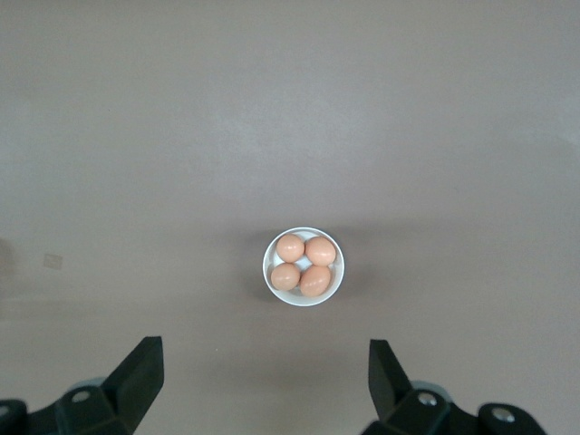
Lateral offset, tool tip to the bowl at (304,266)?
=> Right by 3.2 centimetres.
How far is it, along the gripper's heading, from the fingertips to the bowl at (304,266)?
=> 37.5 centimetres.
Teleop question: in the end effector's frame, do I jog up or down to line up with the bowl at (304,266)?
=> Down.
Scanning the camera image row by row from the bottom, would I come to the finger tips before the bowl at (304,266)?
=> Yes.
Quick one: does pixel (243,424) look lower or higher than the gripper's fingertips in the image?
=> Lower.
